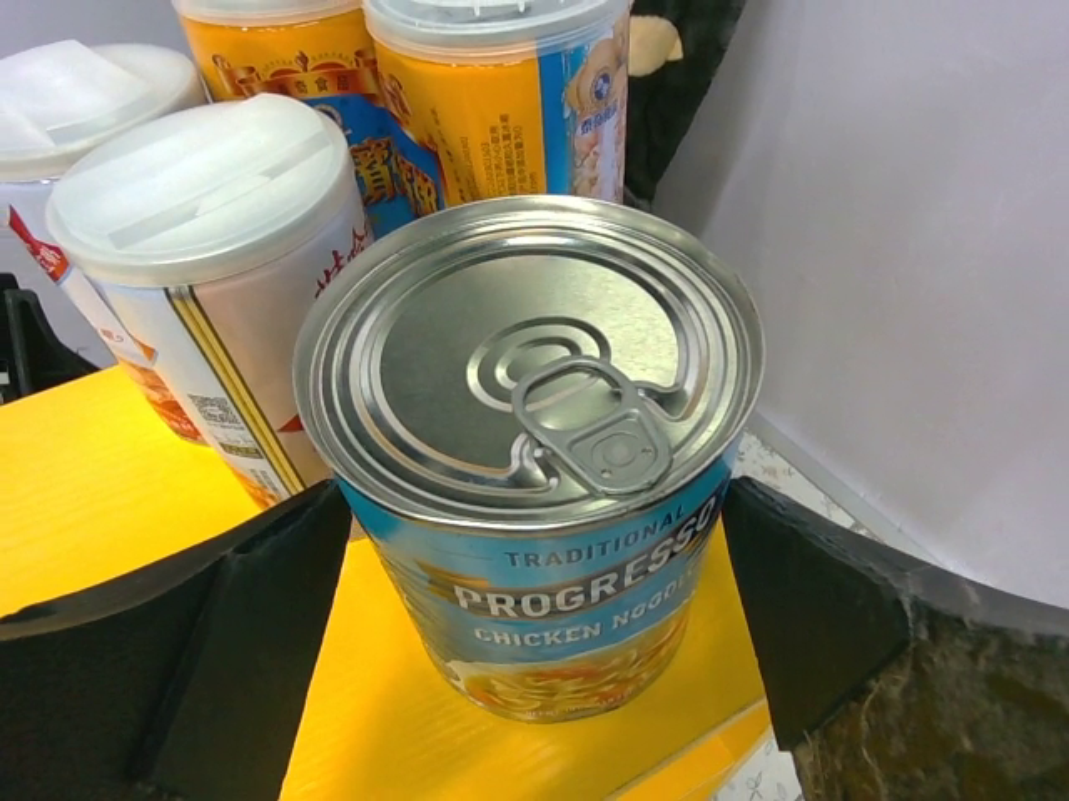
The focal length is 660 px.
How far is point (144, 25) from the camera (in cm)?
51.4
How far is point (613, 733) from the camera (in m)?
0.176
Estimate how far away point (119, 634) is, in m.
0.069
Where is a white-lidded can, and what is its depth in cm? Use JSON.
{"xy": [209, 221], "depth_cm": 13.5}
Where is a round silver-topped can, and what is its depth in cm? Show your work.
Position in the image: (528, 371)
Opposite edges: (373, 542), (760, 330)
Size in the image = √((760 − 373)² + (542 − 330)²) = 441 px
Real size ≈ 7.8 cm
Distance from the camera = focal length × real size ÷ size in the image = 660 × 7.8 ÷ 441 = 11.7 cm
